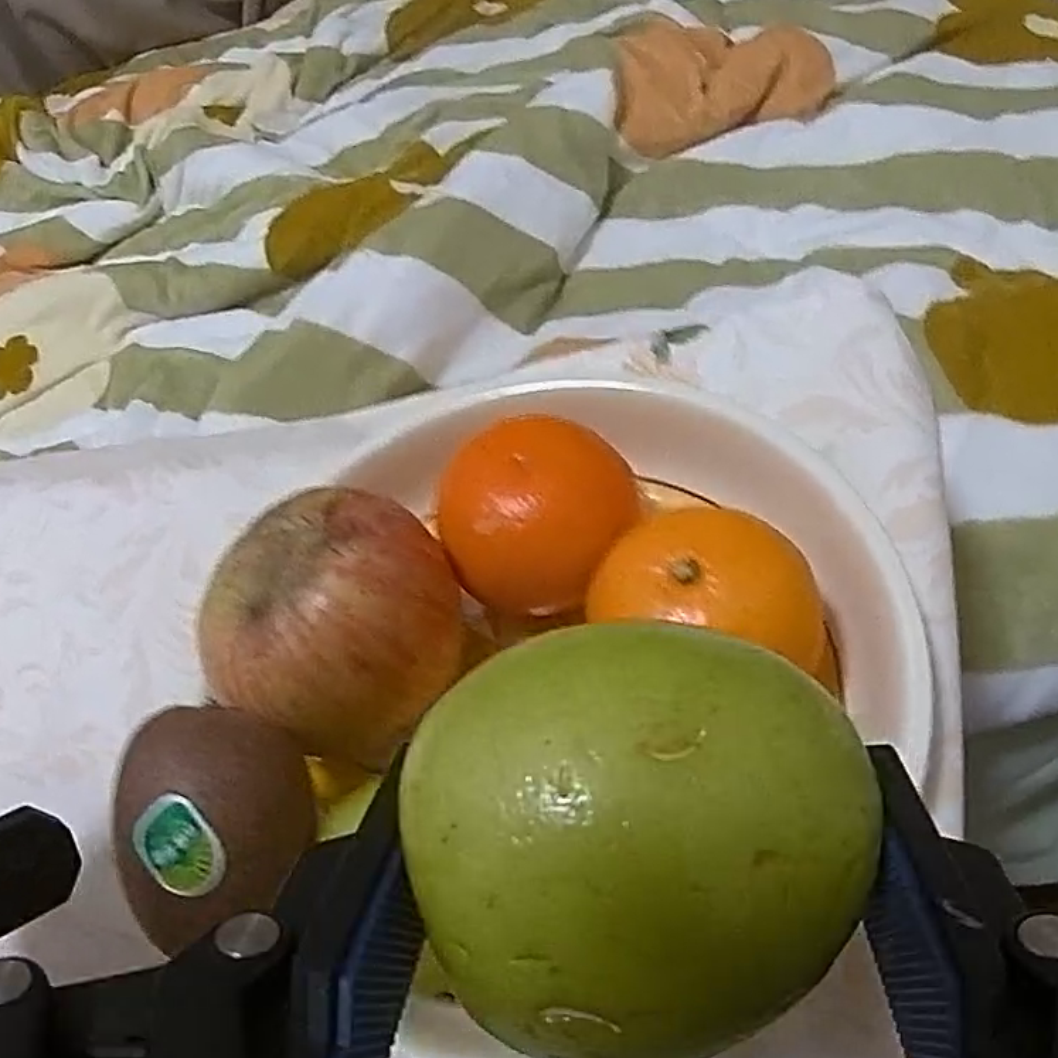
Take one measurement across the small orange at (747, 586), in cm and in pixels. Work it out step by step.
Physical size ≈ 5.3 cm
Endpoints: (609, 552), (823, 605)
Size in the image = √((823 - 609)² + (605 - 552)²) = 220 px
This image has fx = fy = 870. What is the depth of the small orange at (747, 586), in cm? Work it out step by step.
Depth = focal length × physical size / size in the image = 870 × 5.3 / 220 = 21.0 cm
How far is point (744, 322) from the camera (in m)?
0.309
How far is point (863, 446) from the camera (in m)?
0.267
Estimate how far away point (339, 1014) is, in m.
0.068
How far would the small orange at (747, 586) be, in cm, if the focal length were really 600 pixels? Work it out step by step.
Depth = focal length × physical size / size in the image = 600 × 5.3 / 220 = 14.5 cm
